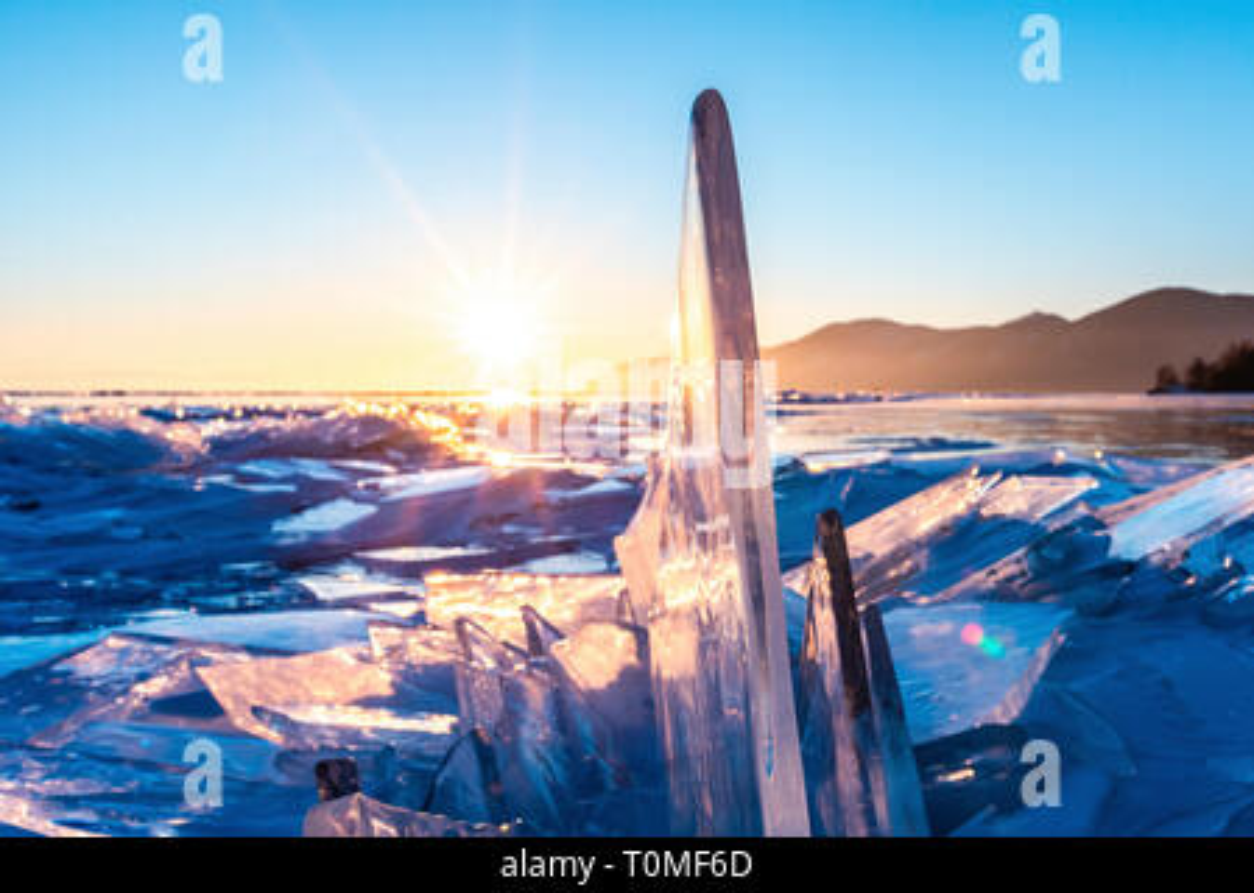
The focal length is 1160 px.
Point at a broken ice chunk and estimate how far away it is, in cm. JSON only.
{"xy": [386, 821], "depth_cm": 140.1}
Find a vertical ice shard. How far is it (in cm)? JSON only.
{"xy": [719, 534], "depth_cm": 140.6}
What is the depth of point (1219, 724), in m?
1.829
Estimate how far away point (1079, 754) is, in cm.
173.1
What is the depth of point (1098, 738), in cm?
174.9
